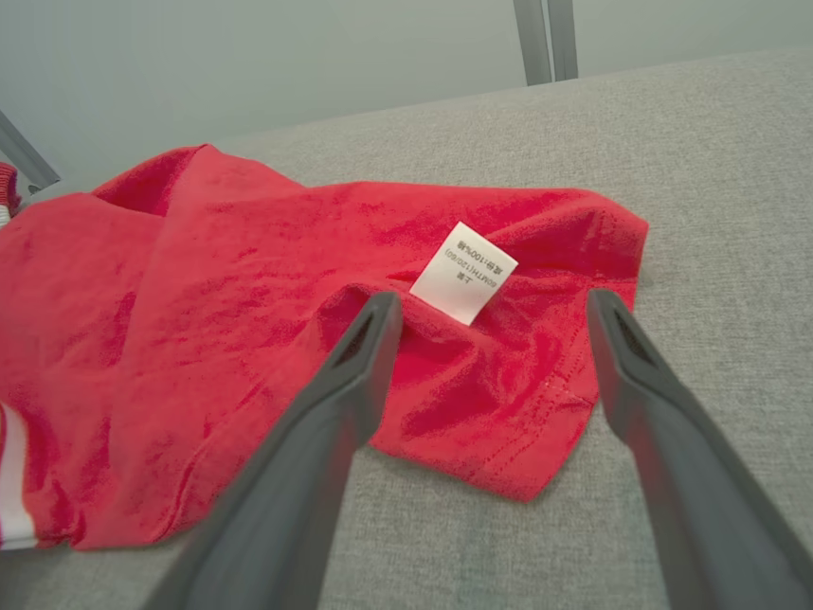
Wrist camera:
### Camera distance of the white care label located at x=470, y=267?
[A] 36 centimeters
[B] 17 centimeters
B

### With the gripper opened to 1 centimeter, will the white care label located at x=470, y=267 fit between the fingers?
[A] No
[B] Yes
A

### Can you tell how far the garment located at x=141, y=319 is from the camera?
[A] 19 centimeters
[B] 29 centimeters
A

